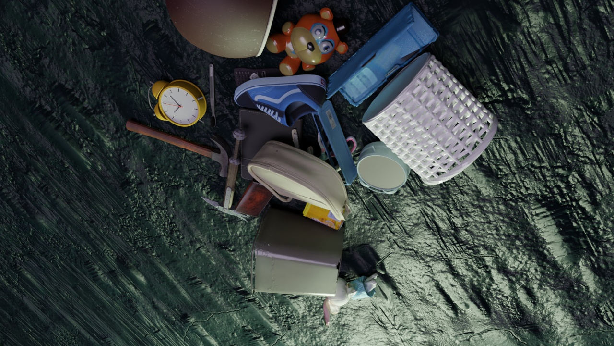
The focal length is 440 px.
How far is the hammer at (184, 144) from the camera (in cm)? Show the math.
Edge pixels: (126, 121), (227, 172)
Real size parallel to the image plane ~ 30.3 cm
Size in pixels = sqrt((227 - 126)**2 + (172 - 121)**2) = 113 px
Depth = focal length * real size / size in pixels = 440 * 30.3 / 113 = 118.0 cm
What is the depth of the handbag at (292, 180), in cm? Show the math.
Edge pixels: (249, 162), (349, 212)
Real size parallel to the image plane ~ 26.8 cm
Size in pixels = sqrt((349 - 249)**2 + (212 - 162)**2) = 112 px
Depth = focal length * real size / size in pixels = 440 * 26.8 / 112 = 105.3 cm
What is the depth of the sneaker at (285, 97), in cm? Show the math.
Edge pixels: (233, 99), (326, 92)
Real size parallel to the image plane ~ 20.7 cm
Size in pixels = sqrt((326 - 233)**2 + (99 - 92)**2) = 93 px
Depth = focal length * real size / size in pixels = 440 * 20.7 / 93 = 97.9 cm
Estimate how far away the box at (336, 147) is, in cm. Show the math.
Edge pixels: (322, 105), (351, 183)
Real size parallel to the image plane ~ 19.5 cm
Size in pixels = sqrt((351 - 322)**2 + (183 - 105)**2) = 83 px
Depth = focal length * real size / size in pixels = 440 * 19.5 / 83 = 103.4 cm
